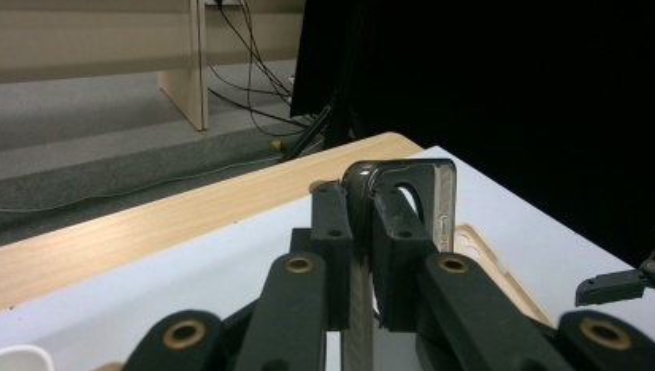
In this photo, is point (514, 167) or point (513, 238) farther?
point (514, 167)

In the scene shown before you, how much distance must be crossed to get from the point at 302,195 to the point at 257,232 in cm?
11.3

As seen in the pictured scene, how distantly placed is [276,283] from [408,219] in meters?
0.037

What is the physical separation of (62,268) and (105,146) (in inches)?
57.21

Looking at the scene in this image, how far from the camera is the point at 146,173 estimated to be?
4.772 ft

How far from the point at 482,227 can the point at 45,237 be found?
52.2 centimetres

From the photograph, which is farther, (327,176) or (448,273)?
(327,176)

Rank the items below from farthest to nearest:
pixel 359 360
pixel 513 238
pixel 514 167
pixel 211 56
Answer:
pixel 211 56 → pixel 514 167 → pixel 513 238 → pixel 359 360

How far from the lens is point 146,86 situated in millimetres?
2060

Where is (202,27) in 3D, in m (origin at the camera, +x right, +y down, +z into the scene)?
(-0.527, -0.665, 1.445)

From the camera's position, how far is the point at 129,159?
1510 millimetres

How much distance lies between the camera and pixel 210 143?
169.7 centimetres

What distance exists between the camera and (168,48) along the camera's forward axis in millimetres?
1451

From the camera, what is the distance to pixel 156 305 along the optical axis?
30.0 cm

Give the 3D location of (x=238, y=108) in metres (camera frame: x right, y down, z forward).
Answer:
(-0.520, -0.451, 2.019)

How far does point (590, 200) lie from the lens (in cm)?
86.8

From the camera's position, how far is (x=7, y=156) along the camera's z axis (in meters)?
1.415

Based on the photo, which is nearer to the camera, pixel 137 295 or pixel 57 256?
pixel 137 295

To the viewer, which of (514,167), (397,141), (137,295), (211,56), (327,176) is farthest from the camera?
(211,56)

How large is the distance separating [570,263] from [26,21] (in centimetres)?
163.0

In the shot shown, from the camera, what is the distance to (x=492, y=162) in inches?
41.89

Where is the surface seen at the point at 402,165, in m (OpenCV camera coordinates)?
(0.026, -0.007, 0.121)

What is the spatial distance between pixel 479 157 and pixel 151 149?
4.569 ft
